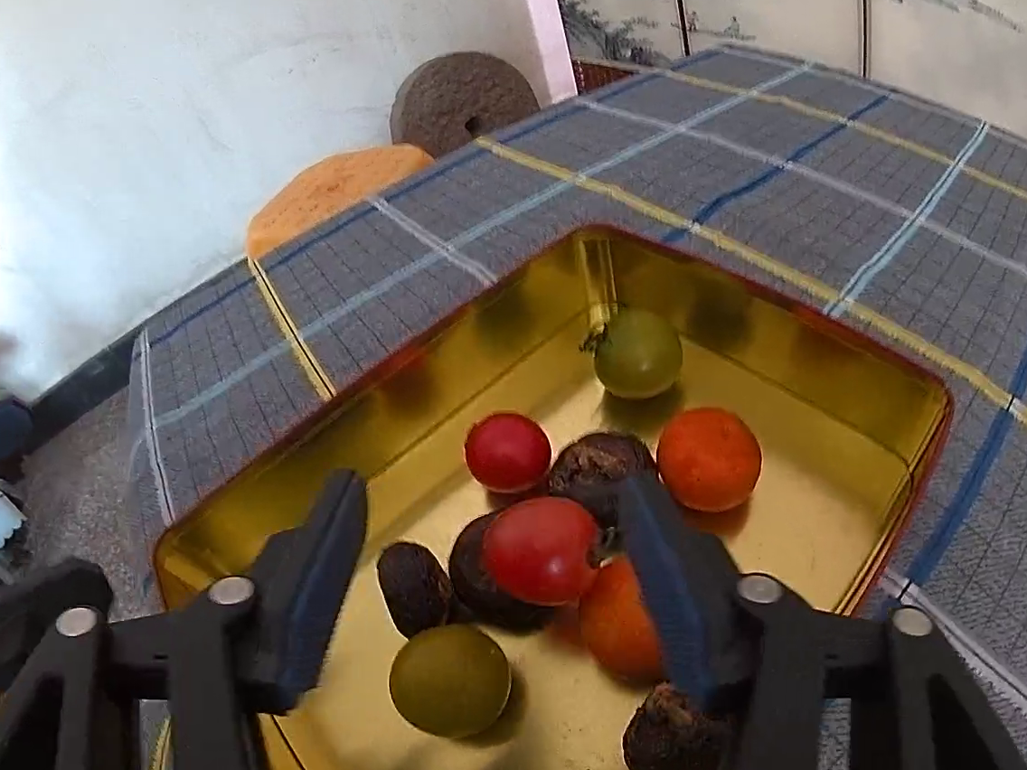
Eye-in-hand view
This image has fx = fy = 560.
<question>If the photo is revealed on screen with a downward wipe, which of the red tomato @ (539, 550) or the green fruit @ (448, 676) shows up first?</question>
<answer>the red tomato</answer>
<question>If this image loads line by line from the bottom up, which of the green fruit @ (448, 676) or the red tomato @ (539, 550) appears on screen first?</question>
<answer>the green fruit</answer>
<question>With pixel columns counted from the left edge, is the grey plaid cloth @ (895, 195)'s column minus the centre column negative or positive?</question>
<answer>positive</answer>
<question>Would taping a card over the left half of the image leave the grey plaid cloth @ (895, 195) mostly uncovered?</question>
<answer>yes</answer>
